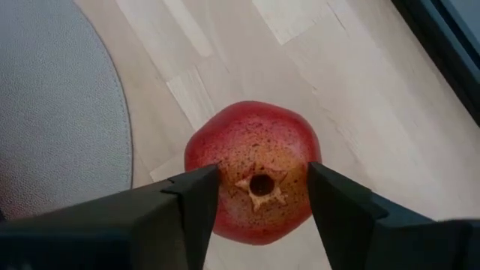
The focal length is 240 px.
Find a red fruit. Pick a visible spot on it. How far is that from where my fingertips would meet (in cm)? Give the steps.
Where the fingertips would meet: at (263, 173), depth ≈ 10.9 cm
Red fruit: at (253, 172), depth ≈ 10.0 cm
Ahead = object depth - fingertip depth = 10.0 - 10.9 = -0.9 cm
Right of the fingertips ≈ -0.5 cm
Down from the fingertips ≈ -0.2 cm
Total distance = √(ahead² + right² + down²) = √((-0.9)² + (-0.5)² + (-0.2)²) = 1.0 cm
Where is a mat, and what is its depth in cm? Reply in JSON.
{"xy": [61, 112], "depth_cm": 18.1}
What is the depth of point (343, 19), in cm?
18.8
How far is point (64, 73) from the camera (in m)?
0.18
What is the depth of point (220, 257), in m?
0.18
